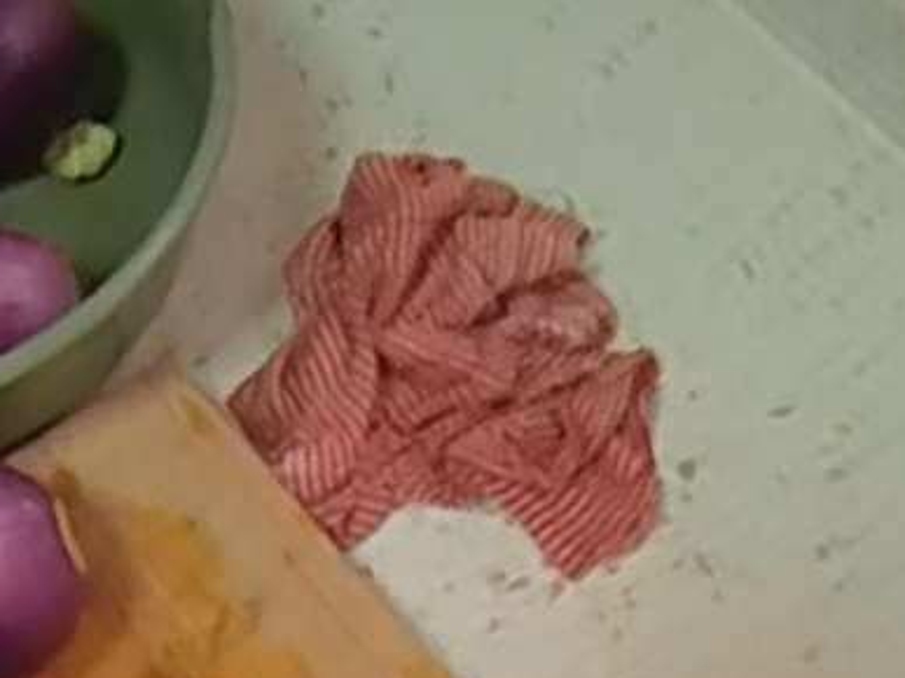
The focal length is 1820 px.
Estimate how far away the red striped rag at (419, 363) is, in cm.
54.8
